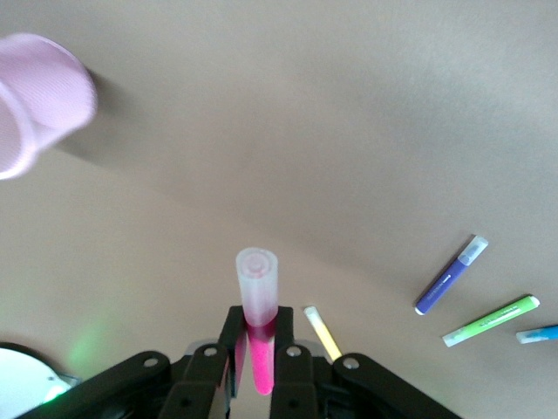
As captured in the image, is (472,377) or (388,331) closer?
(388,331)

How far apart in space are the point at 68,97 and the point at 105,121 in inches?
1.95

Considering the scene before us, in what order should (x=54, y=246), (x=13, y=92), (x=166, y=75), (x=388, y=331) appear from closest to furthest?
1. (x=13, y=92)
2. (x=166, y=75)
3. (x=54, y=246)
4. (x=388, y=331)

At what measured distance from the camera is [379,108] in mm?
308

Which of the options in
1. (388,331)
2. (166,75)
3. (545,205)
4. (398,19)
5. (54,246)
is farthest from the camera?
(388,331)

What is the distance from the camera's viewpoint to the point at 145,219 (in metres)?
0.385

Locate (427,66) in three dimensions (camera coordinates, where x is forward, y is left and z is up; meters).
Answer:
(0.287, -0.125, 0.125)

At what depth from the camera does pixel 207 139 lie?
1.079ft

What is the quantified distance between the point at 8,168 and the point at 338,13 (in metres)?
0.277

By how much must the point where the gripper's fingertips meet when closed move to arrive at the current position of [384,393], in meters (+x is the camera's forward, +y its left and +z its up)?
(-0.069, -0.039, 0.011)

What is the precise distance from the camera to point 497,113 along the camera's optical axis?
30.8cm

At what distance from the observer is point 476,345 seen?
0.498 metres

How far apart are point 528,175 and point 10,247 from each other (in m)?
0.596

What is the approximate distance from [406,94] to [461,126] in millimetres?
64

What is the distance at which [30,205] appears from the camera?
0.378 m

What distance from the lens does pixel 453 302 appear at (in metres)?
0.448

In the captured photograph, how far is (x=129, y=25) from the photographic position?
276 mm

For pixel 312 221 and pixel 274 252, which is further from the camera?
pixel 274 252

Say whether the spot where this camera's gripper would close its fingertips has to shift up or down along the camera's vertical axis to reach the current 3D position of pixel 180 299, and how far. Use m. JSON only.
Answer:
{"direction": "down", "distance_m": 0.055}

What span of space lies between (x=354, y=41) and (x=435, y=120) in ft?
0.349

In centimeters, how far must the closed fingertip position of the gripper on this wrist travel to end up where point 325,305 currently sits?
30.7

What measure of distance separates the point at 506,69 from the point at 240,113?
234 mm

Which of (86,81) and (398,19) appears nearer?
(398,19)

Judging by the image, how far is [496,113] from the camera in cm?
30.7

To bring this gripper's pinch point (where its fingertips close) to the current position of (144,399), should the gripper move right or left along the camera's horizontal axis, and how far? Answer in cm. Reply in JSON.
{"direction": "left", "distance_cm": 3.3}

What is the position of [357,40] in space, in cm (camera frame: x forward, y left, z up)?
(27.8, -6.3, 14.3)

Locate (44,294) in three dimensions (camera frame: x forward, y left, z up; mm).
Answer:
(458, 324, -111)
